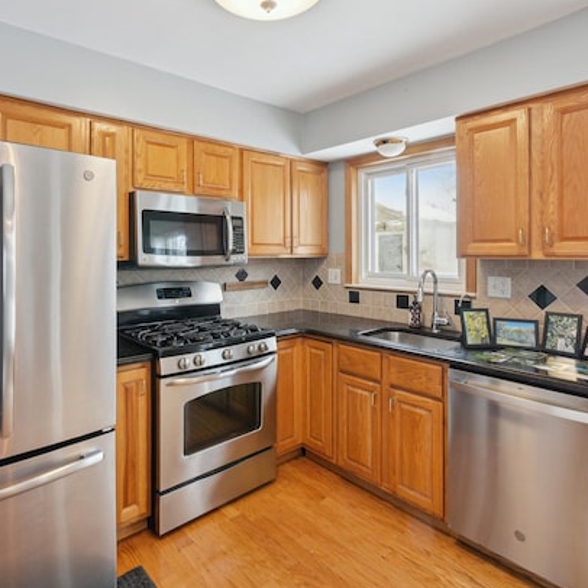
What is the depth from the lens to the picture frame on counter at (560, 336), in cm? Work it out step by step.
Edges: (562, 312), (562, 355)
Actual size parallel to the image plane ≈ 20.6 cm
Size in the image = 355 - 312 = 43 px
Focal length ≈ 420 px
Distance = focal length · actual size / size in the image = 420 · 20.6 / 43 = 201.2 cm
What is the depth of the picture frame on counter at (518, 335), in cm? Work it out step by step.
Edges: (492, 331), (539, 335)
Actual size parallel to the image plane ≈ 23.9 cm
Size in the image = √((539 - 492)² + (335 - 331)²) = 47 px
Distance = focal length · actual size / size in the image = 420 · 23.9 / 47 = 213.6 cm
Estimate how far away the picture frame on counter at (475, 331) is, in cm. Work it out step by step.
Edges: (475, 307), (475, 349)
Actual size parallel to the image plane ≈ 21.7 cm
Size in the image = 349 - 307 = 42 px
Distance = focal length · actual size / size in the image = 420 · 21.7 / 42 = 217.0 cm
